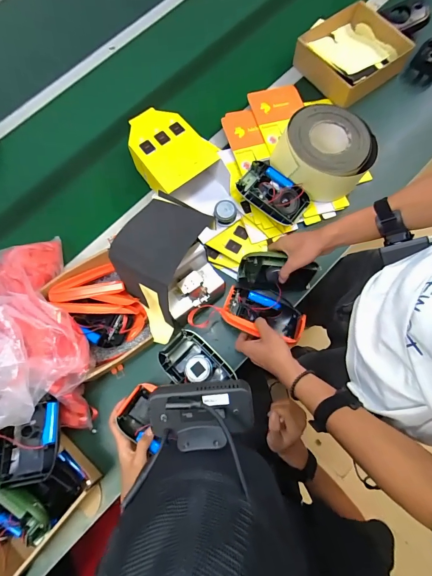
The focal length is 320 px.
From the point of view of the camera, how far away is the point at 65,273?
645 millimetres

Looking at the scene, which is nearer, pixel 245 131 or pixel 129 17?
pixel 245 131

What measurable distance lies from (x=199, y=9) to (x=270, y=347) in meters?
1.056

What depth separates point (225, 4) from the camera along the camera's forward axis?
1.046m

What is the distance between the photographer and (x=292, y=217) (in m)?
0.678

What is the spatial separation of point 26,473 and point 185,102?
0.962m

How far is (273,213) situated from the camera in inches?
26.99

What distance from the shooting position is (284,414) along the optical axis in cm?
59.5

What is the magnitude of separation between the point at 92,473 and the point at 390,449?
1.628ft

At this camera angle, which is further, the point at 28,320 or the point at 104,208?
the point at 104,208

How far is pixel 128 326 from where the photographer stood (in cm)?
63.6

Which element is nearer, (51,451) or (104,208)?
(51,451)

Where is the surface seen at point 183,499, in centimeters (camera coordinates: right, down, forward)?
(-2.7, 17.3, 25.8)

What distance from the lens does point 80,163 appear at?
2.524 feet

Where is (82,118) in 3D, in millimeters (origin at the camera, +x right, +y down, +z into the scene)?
(-402, -513, 953)

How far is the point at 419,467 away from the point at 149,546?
0.316m

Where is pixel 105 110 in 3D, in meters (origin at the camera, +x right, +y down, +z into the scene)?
(-0.343, -0.554, 0.981)

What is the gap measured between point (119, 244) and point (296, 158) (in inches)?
15.63

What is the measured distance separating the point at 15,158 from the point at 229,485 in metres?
1.013

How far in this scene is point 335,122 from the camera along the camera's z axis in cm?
66.8

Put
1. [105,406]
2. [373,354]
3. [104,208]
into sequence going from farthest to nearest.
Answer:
[104,208], [105,406], [373,354]

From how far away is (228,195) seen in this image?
28.46 inches

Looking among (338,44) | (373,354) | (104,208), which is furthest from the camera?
(338,44)
